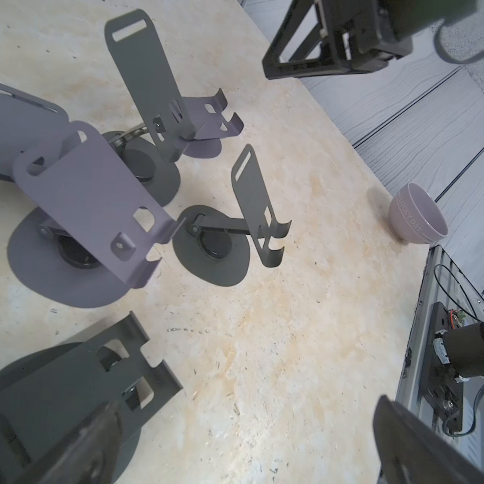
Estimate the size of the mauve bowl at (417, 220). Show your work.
True size: about 10.3 cm
Opposite edges: (397, 192), (431, 243)
Size in the image = sqrt((431 - 397)^2 + (243 - 192)^2) = 61 px
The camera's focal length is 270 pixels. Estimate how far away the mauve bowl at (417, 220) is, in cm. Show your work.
Distance from the camera = focal length * true size / size in the image = 270 * 10.3 / 61 = 45.6 cm
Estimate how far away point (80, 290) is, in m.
0.185
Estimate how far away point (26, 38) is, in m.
0.254
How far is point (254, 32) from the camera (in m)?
0.601
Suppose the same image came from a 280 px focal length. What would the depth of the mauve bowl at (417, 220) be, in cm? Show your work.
Distance from the camera = focal length * true size / size in the image = 280 * 10.3 / 61 = 47.3 cm
